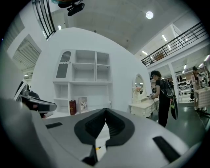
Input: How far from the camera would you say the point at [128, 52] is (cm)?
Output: Roughly 160.4cm.
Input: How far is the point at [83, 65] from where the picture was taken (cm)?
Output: Somewhere near 81.9cm.
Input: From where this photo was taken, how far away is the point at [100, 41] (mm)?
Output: Looks like 1286mm.
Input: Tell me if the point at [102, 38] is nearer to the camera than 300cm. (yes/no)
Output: yes
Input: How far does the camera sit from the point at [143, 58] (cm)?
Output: The camera is 368.9cm from the point at [143, 58].
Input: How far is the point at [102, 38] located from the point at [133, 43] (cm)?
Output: ~457.8cm
